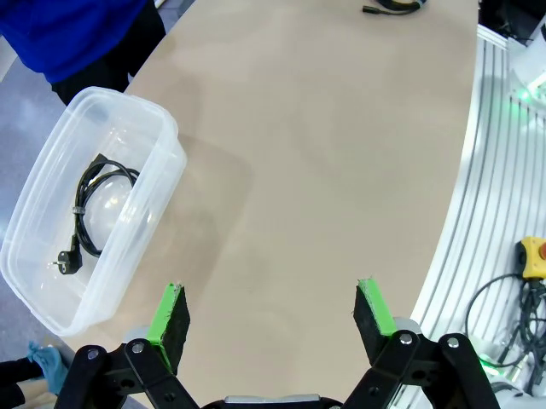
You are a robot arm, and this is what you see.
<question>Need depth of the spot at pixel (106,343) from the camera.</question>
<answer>Maybe 410 mm.</answer>
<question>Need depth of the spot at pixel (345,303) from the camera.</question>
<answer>Maybe 391 mm.</answer>
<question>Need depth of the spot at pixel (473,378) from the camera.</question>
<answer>Maybe 69 mm.</answer>
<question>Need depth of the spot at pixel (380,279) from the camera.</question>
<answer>Maybe 393 mm.</answer>
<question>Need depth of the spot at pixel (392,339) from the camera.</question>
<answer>Maybe 93 mm.</answer>
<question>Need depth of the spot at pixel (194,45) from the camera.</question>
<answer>Maybe 525 mm.</answer>
